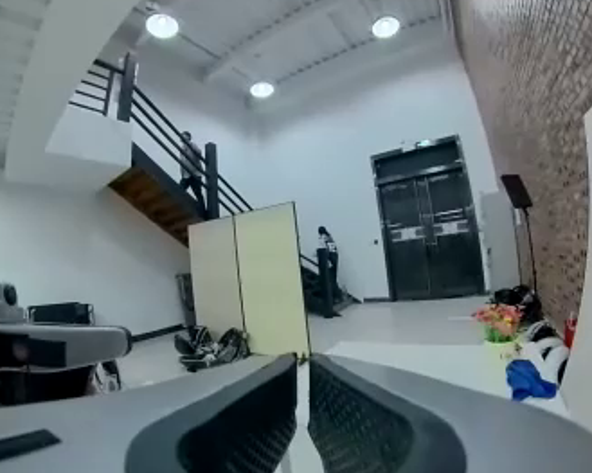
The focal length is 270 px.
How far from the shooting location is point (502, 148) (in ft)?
11.264

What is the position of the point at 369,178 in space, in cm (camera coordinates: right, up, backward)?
(164.9, 128.6, -585.1)

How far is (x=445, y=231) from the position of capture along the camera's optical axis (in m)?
5.078

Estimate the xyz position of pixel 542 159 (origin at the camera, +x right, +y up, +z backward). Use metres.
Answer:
(2.355, 0.721, -1.982)

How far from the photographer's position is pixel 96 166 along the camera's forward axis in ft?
9.469

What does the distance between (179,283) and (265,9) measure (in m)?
5.660

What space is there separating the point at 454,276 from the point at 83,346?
19.275ft

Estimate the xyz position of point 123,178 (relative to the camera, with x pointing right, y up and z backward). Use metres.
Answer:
(-2.797, 0.907, -3.937)

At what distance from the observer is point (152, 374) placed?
8.980 ft

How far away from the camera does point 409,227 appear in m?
5.480

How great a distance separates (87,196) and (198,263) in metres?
2.221

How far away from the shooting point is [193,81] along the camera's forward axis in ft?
18.386

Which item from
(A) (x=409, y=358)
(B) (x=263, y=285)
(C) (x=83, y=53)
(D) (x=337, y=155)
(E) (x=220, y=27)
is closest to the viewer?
(A) (x=409, y=358)

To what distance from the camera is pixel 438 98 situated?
5.007 metres

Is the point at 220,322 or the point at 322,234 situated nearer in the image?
the point at 220,322

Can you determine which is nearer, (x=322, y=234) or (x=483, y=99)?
(x=483, y=99)

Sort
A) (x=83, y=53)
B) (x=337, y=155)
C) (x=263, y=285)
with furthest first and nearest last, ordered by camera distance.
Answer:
(x=337, y=155), (x=263, y=285), (x=83, y=53)

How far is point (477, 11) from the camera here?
2425 mm

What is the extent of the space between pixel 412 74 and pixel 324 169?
119.80 inches

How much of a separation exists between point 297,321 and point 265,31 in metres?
5.716

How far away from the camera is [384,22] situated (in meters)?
4.020

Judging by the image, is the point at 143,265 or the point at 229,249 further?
the point at 143,265

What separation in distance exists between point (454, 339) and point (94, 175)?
5.042 m
